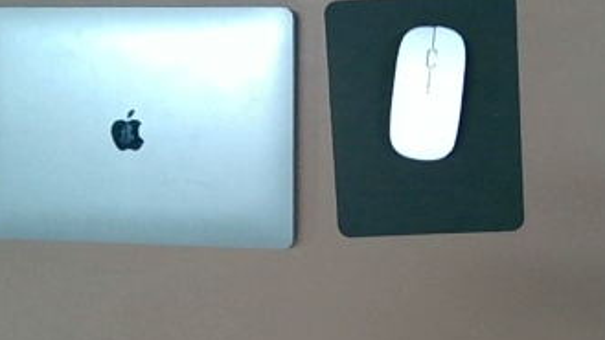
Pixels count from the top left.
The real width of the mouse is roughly 6 centimetres.
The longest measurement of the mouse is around 11 centimetres.
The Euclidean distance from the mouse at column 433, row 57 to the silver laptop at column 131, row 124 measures 27 centimetres.
